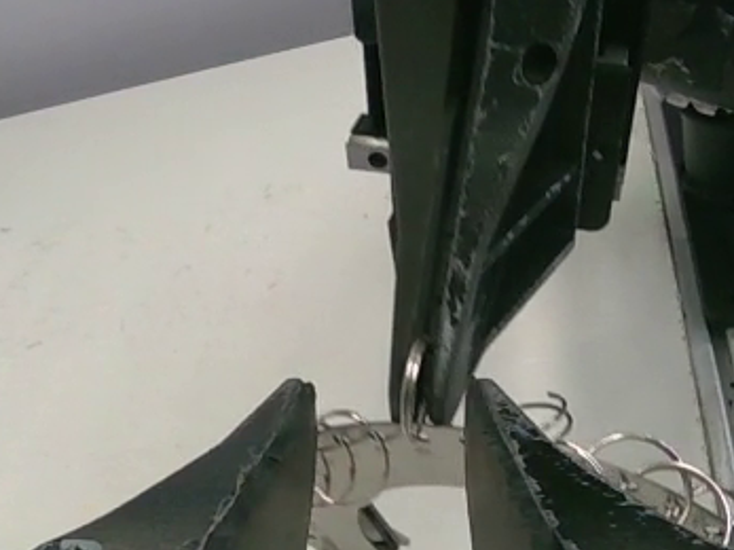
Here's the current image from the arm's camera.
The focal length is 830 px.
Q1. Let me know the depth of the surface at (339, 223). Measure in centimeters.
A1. Maybe 55cm.

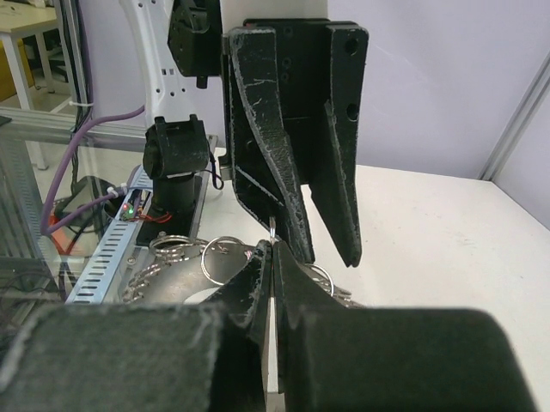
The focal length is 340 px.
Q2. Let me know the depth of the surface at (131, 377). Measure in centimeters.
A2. Maybe 3cm.

